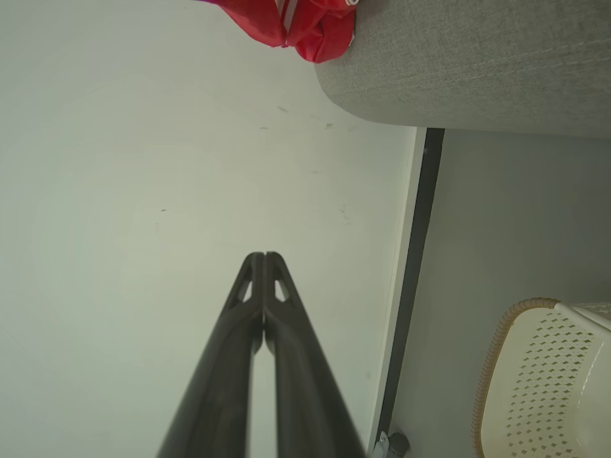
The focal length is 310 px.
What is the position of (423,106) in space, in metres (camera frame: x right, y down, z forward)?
(0.103, -0.107, 0.287)

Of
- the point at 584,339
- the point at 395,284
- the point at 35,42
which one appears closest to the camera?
the point at 584,339

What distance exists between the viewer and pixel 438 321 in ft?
2.366

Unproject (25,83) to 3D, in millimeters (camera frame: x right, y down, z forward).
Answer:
(-476, -252, 482)

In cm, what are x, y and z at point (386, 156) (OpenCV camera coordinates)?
(16.5, -14.8, 66.4)

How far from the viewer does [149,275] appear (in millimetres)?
645

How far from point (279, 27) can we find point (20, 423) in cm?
110.2

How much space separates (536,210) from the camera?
501 millimetres

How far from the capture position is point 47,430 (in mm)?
715

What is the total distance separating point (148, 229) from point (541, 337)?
0.675 metres

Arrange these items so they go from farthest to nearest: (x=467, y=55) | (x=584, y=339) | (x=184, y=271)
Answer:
1. (x=184, y=271)
2. (x=584, y=339)
3. (x=467, y=55)

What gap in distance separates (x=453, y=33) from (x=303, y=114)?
433 mm

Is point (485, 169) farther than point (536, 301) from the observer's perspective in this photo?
Yes

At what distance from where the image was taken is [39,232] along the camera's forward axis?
0.563m

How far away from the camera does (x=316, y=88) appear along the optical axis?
0.590 meters

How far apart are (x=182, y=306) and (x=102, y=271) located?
0.621 ft

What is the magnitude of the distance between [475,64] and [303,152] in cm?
45.1

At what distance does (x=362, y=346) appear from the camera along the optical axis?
83.5 cm

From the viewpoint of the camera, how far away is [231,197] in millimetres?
626

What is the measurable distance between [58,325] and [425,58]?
2.753 feet

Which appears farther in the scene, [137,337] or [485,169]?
[137,337]

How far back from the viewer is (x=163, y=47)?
51.5cm

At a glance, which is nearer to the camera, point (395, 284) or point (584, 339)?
point (584, 339)
